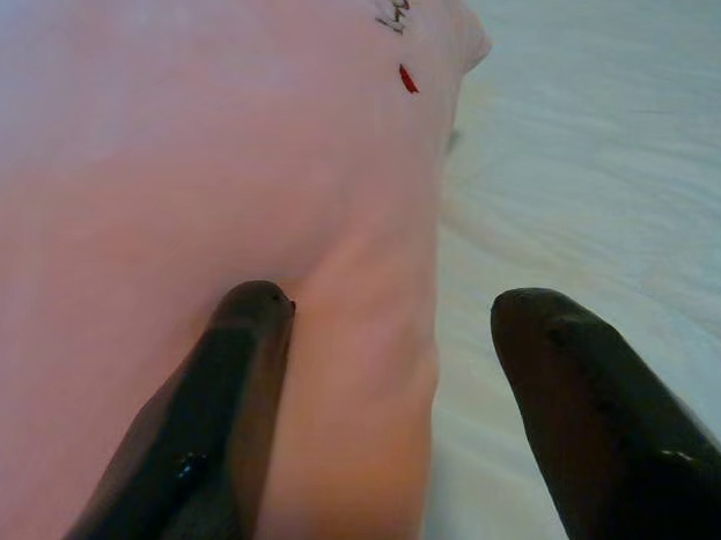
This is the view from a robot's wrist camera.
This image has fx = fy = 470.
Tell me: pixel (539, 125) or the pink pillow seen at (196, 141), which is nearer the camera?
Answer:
The pink pillow seen at (196, 141) is closer.
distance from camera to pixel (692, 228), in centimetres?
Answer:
30.9 cm from the camera.
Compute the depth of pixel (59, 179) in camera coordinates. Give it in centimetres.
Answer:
The camera is 9.9 cm from pixel (59, 179).
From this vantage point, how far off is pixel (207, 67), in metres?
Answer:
Looks like 0.117 m.
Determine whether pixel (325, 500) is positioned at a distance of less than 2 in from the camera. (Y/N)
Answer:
N
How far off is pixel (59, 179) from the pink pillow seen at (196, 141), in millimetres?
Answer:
roughly 30 mm
